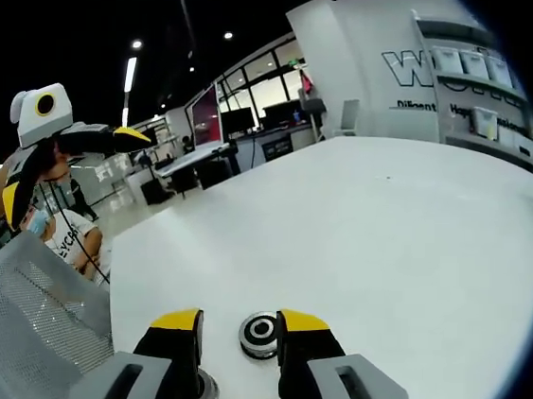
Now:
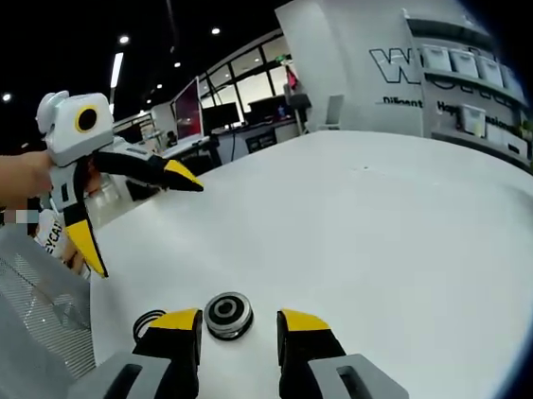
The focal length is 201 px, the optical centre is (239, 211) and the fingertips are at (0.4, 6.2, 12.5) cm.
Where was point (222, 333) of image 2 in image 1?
[257, 352]
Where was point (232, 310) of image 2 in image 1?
[269, 331]
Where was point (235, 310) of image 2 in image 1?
[271, 331]
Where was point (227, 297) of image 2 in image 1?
[263, 317]
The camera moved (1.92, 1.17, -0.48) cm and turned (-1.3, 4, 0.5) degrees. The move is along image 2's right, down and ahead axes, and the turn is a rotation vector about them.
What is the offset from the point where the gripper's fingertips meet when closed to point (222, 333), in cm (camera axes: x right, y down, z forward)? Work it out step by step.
In image 1: (257, 352)
Lens distortion: too large to triangulate
Depth ≈ 14.4 cm
Right of the camera ≈ -1.4 cm
Down from the camera ≈ 10.1 cm
From the fingertips = (right, down, depth) - fingertips = (-1.4, 10.1, 14.4) - (0.4, 6.2, 12.5) = (-1.8, 3.9, 1.9) cm
Between the fingers? no
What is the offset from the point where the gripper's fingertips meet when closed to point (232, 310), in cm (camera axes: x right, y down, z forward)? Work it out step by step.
In image 1: (269, 331)
Lens distortion: too large to triangulate
Depth ≈ 15.4 cm
Right of the camera ≈ -0.6 cm
Down from the camera ≈ 8.3 cm
From the fingertips = (right, down, depth) - fingertips = (-0.6, 8.3, 15.4) - (0.4, 6.2, 12.5) = (-1.0, 2.1, 2.9) cm
Between the fingers? no
